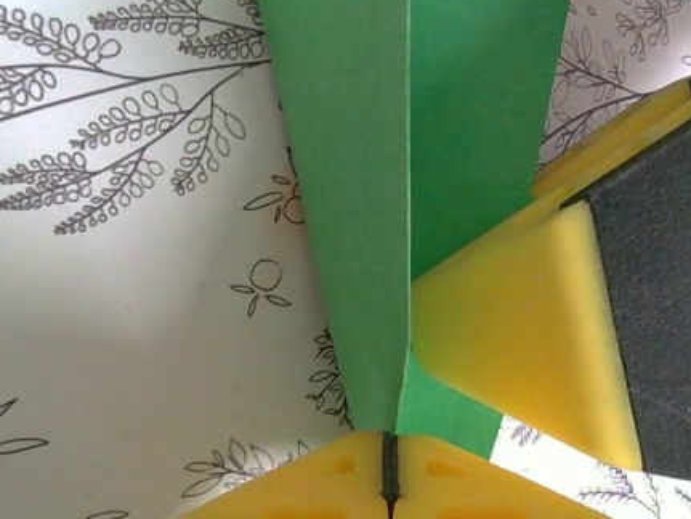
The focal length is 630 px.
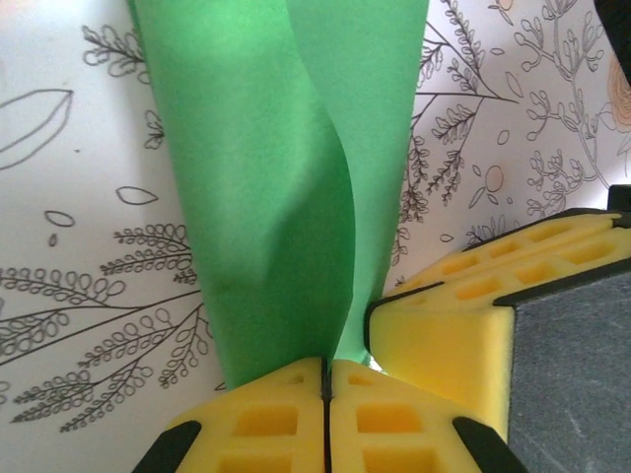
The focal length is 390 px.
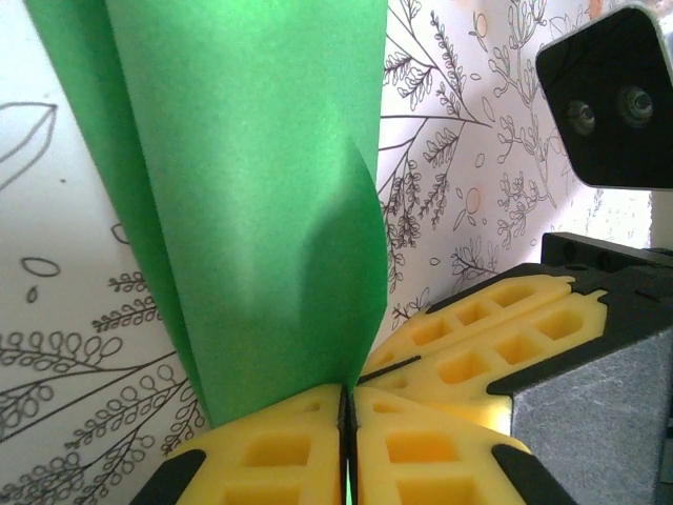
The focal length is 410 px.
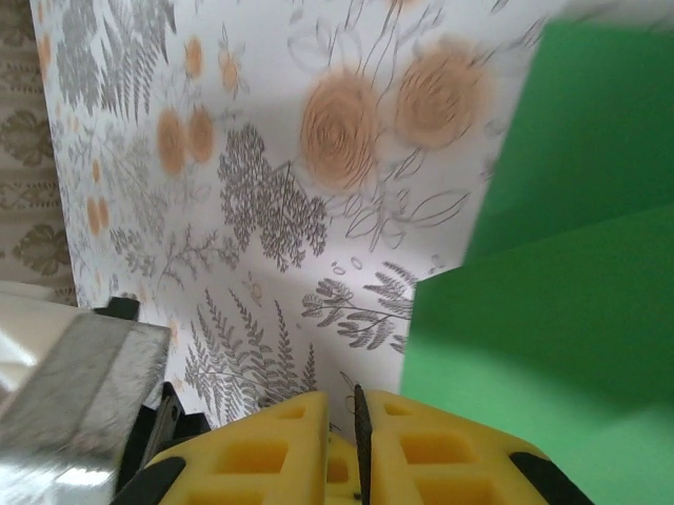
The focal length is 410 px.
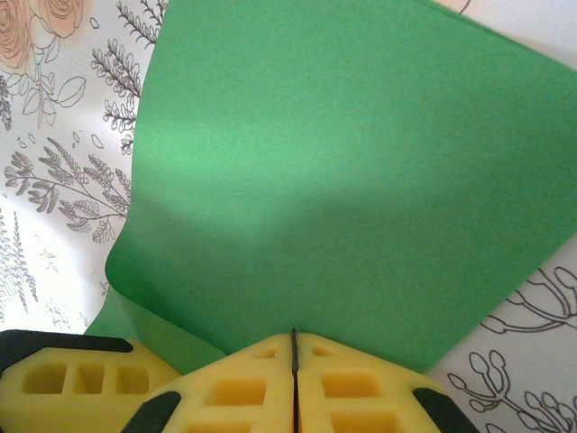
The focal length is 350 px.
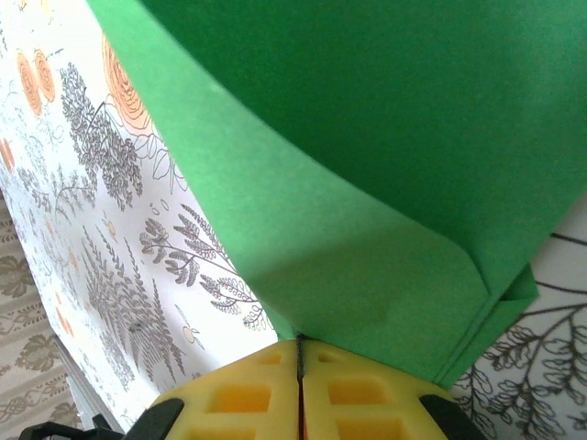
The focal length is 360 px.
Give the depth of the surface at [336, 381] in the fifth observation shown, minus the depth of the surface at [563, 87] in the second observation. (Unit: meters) -0.068
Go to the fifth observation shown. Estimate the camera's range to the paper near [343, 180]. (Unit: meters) 0.076
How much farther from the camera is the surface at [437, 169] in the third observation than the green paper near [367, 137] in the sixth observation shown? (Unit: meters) 0.061
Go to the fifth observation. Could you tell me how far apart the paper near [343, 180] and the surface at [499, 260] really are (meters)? 0.033
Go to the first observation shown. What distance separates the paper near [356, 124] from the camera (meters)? 0.098
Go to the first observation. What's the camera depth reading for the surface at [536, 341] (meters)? 0.083
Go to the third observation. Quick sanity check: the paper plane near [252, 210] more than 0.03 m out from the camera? Yes.
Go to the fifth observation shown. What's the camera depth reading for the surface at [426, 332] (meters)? 0.074
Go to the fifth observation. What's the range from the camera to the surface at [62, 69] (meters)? 0.123
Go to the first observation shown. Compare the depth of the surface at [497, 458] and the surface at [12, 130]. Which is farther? surface at [497, 458]
